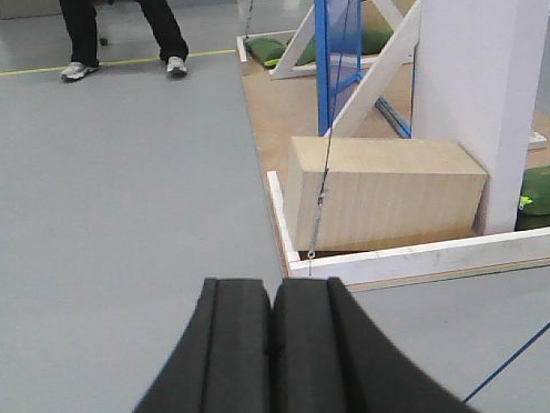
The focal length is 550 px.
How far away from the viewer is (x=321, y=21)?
1873mm

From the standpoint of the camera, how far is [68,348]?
1.391 metres

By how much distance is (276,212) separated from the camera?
1669mm

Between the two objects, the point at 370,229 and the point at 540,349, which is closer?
the point at 540,349

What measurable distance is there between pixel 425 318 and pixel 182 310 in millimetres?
624

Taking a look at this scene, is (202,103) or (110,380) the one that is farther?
(202,103)

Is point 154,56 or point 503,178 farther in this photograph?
point 154,56

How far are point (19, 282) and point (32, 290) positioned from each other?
6.8 cm

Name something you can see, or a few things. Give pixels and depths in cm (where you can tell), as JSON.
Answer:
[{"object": "pale wooden block", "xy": [380, 192], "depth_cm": 143.3}, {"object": "tall glossy blue door", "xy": [337, 26]}]

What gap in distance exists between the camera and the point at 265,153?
2203mm

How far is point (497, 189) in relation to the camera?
1.458 meters

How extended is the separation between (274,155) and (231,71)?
1.169 m

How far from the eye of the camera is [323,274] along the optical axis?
1451 mm

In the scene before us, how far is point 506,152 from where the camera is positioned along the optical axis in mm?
1406

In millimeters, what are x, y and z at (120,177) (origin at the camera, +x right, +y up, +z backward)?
(-610, 117, -2150)

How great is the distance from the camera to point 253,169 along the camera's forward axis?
83.45 inches

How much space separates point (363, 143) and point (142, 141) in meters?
1.217

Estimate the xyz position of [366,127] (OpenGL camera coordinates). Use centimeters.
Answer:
(39.2, 34.1, -232.8)
